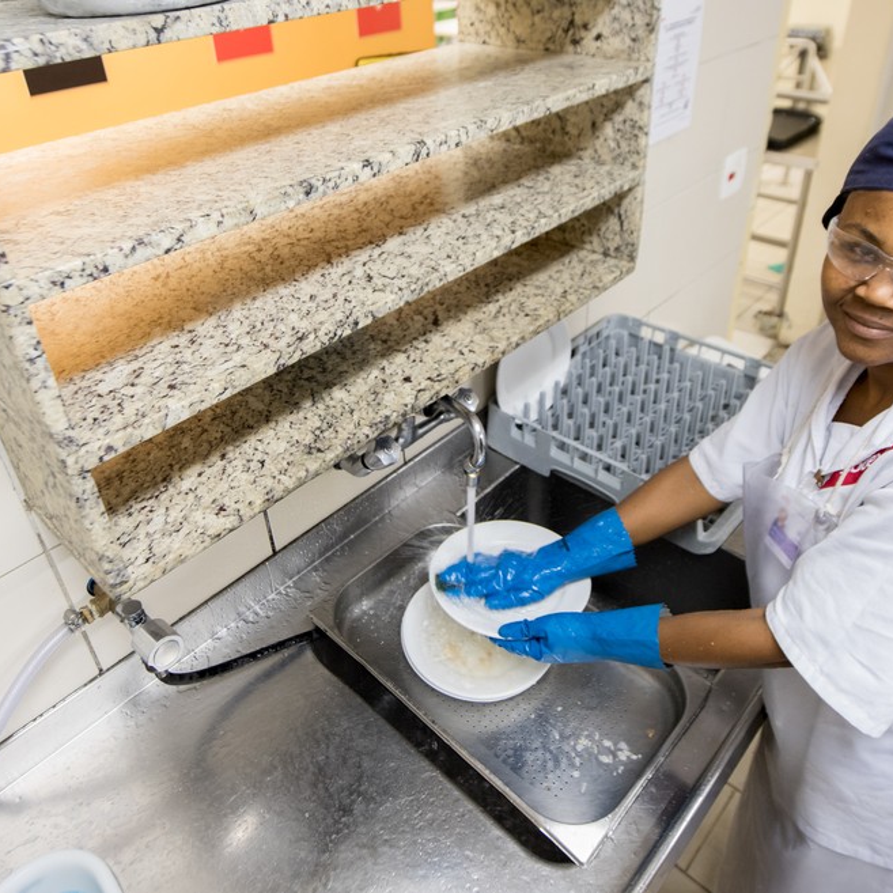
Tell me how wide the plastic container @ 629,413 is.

0.47 meters.

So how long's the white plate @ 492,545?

0.23 meters.

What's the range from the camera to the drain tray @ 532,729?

1.17 meters.

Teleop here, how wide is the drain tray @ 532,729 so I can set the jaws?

0.28 meters.

